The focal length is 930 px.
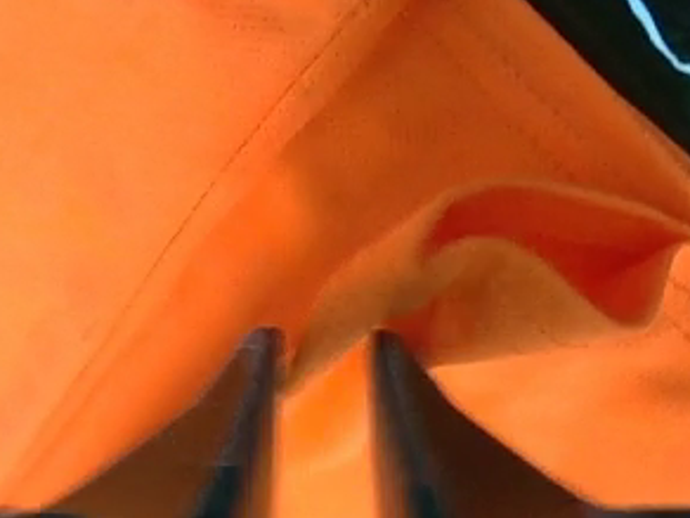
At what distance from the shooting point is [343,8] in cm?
15.5

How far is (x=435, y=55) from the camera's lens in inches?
6.22

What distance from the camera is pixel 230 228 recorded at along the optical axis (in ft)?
0.636

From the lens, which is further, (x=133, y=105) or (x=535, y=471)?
(x=133, y=105)

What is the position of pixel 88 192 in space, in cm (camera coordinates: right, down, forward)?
(-5.7, -1.5, 20.4)

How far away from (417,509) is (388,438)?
2.3 cm

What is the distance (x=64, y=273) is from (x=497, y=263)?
0.115 metres

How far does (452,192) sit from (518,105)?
0.062 ft

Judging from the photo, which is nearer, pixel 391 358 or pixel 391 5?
pixel 391 358

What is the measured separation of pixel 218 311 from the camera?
20.8 cm

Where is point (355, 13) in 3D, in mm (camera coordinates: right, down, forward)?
(2, -42, 155)

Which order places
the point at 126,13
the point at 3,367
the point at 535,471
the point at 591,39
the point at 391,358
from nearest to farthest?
the point at 535,471, the point at 391,358, the point at 591,39, the point at 126,13, the point at 3,367

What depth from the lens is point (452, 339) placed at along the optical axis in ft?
0.491

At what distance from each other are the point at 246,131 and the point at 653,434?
0.096 m

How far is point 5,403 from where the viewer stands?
0.258 m

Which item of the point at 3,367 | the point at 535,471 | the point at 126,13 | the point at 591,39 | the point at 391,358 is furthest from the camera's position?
the point at 3,367

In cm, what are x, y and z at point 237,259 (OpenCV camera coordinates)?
(-2.3, 0.0, 19.8)

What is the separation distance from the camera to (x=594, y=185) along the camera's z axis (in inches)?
6.15

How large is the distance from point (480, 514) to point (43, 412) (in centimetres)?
19.9

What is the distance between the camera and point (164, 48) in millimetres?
176

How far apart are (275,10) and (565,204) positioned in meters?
0.060

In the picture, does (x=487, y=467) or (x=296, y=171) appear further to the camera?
(x=296, y=171)

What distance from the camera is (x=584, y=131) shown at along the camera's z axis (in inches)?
6.04
